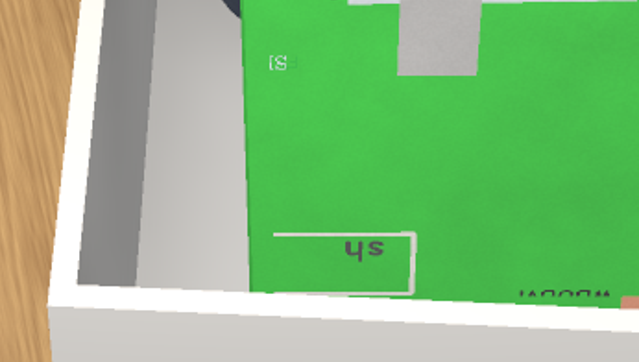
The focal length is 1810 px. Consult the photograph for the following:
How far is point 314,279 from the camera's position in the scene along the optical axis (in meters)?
0.457

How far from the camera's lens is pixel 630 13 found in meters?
0.407

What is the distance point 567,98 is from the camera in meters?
0.422

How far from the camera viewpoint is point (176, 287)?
60.7 centimetres
